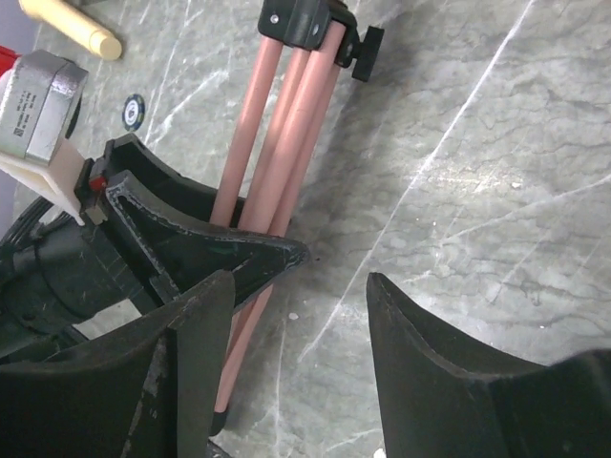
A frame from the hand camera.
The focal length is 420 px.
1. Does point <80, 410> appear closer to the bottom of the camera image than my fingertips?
Yes.
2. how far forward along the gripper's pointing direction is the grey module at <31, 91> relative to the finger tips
2.8 inches.
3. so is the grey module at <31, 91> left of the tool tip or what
Yes.
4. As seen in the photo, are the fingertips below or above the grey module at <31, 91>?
Below.
